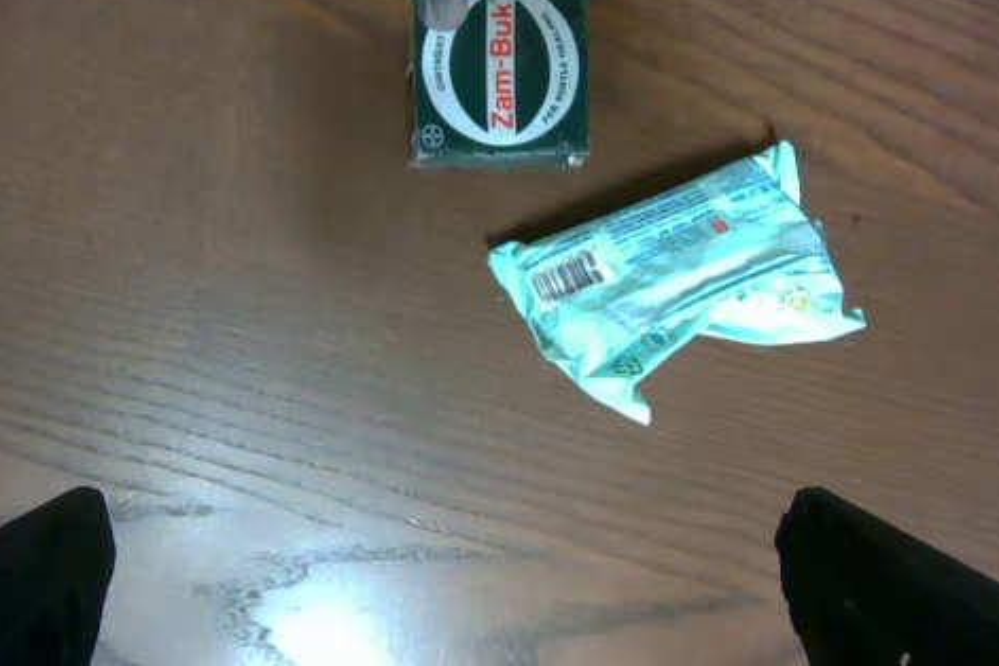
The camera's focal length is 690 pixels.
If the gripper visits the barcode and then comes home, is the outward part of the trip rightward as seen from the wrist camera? Yes
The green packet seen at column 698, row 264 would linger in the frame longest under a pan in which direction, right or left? Right
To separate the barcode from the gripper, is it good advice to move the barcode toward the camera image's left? No
